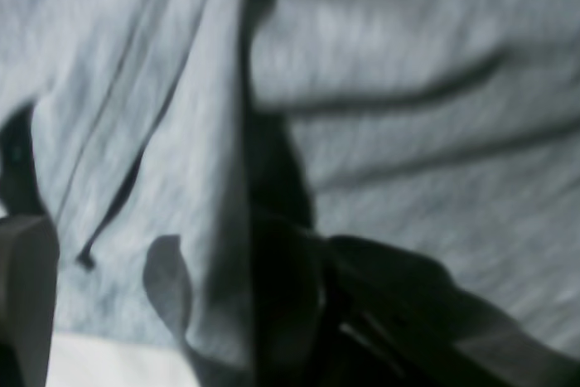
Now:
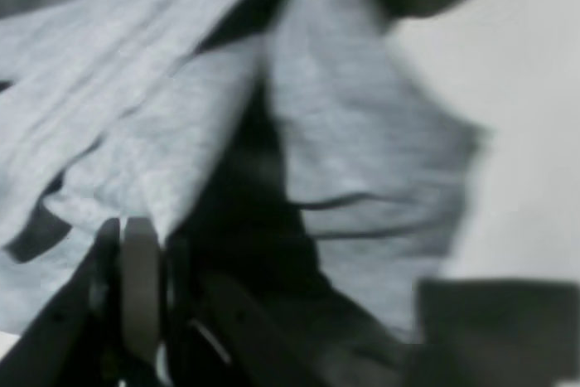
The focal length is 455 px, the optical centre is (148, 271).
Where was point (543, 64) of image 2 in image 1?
out of view
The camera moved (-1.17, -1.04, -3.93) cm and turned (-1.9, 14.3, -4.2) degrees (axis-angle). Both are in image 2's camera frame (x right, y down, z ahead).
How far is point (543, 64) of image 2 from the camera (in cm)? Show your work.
Match in image 1: out of view, so can't triangulate
Estimated depth ≈ 14.8 cm
